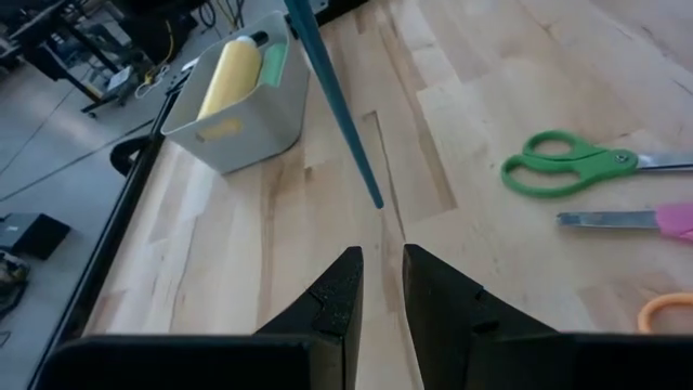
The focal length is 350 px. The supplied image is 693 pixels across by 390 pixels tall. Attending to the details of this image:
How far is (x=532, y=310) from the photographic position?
198mm

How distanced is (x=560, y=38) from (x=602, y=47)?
0.039 meters

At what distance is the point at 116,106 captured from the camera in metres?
4.088

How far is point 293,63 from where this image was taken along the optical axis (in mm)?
443

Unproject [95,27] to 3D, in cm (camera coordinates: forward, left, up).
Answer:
(460.0, 336.4, 226.6)

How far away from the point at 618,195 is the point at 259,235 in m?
0.284

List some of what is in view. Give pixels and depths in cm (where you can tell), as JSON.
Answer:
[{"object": "teal brush", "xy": [337, 103]}, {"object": "green bottle", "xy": [274, 63], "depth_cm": 43.6}, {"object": "grey bin", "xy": [244, 124], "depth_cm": 36.1}, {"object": "yellow bottle", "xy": [231, 75], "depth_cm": 40.4}]

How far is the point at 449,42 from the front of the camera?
38.8cm

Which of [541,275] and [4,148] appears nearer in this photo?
[541,275]

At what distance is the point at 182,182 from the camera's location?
46.7cm

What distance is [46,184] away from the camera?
11.639ft

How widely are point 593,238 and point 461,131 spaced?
0.135 m

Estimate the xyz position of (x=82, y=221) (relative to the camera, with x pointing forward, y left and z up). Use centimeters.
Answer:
(269.8, 207.2, -17.8)

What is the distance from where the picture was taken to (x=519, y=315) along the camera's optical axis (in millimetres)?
63

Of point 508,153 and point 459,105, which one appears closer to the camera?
point 508,153

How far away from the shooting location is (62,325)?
0.364m

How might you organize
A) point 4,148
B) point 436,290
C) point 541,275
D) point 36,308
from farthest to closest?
point 4,148
point 36,308
point 541,275
point 436,290

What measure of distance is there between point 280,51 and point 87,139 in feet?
14.540
